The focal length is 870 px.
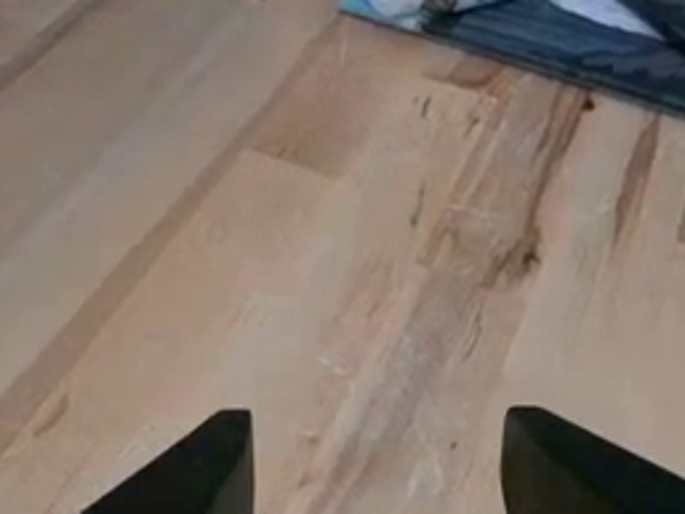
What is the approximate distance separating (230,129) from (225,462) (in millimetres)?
300

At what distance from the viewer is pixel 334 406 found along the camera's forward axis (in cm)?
28.2

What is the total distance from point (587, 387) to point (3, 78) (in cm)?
28.8

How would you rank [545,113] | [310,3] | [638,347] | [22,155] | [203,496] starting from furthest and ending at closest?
[310,3]
[545,113]
[22,155]
[638,347]
[203,496]

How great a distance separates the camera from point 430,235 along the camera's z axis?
339mm

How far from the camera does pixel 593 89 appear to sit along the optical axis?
0.408 metres

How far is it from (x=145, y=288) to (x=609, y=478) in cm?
24.7

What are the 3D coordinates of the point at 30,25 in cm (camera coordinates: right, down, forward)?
(-15.5, -11.5, 42.4)

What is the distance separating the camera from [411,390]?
28.8 centimetres

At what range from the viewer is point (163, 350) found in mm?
293

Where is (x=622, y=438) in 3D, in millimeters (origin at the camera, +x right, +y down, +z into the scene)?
(90, 59, 282)

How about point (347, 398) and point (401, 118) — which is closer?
point (347, 398)

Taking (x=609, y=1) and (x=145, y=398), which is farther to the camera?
(x=609, y=1)

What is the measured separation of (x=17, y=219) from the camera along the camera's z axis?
0.331 m

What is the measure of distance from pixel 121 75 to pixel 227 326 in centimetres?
15.9

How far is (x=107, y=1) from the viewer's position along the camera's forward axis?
1.452 feet

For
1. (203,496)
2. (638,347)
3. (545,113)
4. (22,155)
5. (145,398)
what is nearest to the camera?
(203,496)

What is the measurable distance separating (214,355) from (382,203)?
9.9cm

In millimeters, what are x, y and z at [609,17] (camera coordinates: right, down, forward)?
(129, -117, 440)

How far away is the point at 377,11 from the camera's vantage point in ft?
1.409

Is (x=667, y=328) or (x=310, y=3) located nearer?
(x=667, y=328)

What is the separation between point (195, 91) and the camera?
39.5cm
